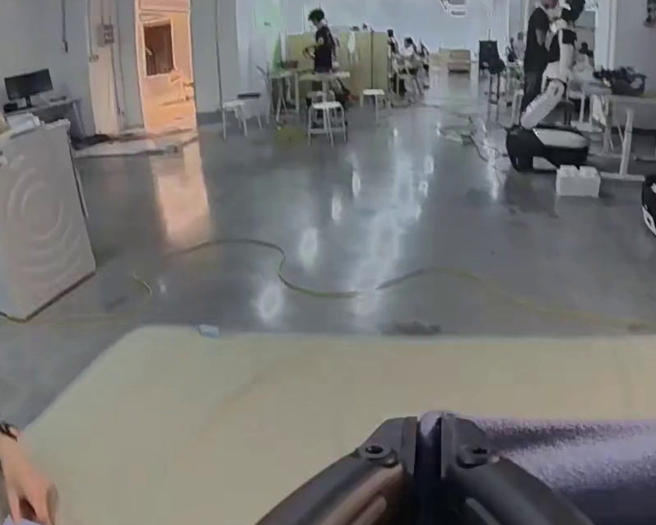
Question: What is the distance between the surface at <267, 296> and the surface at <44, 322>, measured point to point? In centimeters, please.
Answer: Around 112.1 cm, point to point.

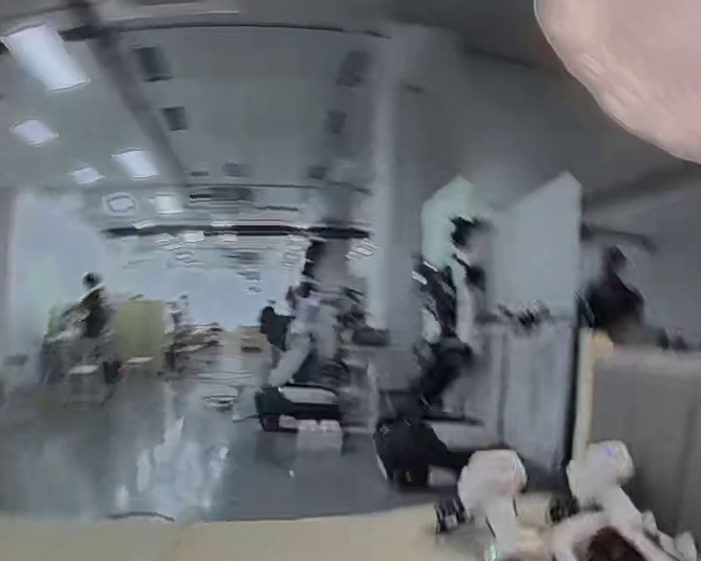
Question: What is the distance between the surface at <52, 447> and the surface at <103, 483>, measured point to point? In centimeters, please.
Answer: Around 121.7 cm, point to point.

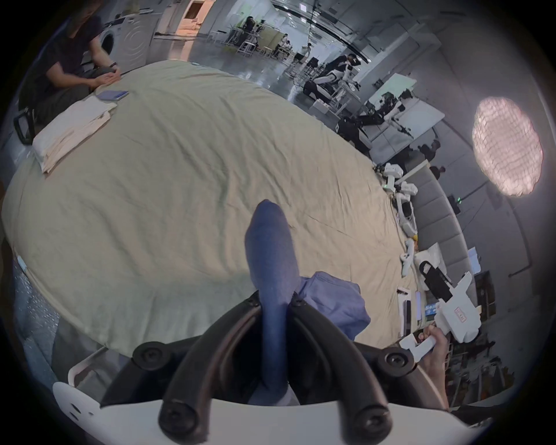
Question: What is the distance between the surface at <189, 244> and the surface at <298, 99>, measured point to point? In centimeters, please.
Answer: Around 340.1 cm, point to point.

